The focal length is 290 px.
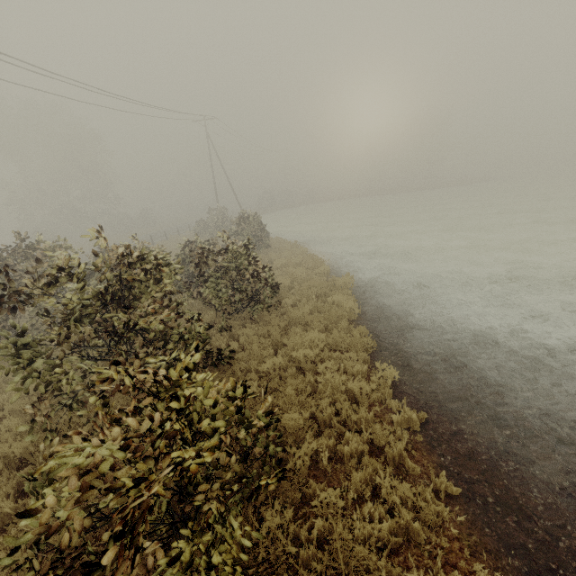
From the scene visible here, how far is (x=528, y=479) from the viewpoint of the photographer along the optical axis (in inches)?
160

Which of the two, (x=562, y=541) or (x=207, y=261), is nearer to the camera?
(x=562, y=541)

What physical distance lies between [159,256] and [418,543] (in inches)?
233

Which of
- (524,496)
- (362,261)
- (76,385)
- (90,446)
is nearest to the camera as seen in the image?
(90,446)

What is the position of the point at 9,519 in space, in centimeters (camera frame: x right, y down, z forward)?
(-428, 356, 443)

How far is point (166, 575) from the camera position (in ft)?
6.88

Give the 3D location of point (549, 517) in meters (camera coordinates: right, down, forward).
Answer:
(3.27, 2.88, 3.61)

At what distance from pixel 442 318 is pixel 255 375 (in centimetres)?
593

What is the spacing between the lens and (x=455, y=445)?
4.67 meters

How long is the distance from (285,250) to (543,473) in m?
14.9

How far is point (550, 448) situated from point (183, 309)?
701 centimetres

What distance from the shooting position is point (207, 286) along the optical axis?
796 centimetres

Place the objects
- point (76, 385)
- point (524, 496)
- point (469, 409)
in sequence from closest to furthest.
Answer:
1. point (524, 496)
2. point (76, 385)
3. point (469, 409)

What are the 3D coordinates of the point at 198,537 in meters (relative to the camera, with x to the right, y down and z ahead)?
(-0.71, 1.99, 2.29)

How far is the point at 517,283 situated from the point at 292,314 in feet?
27.6

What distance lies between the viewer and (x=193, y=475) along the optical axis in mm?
2500

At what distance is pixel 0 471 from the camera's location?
5.21 metres

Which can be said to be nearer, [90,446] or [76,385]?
[90,446]

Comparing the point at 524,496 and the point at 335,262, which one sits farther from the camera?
the point at 335,262

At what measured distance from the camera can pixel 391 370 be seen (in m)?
5.69
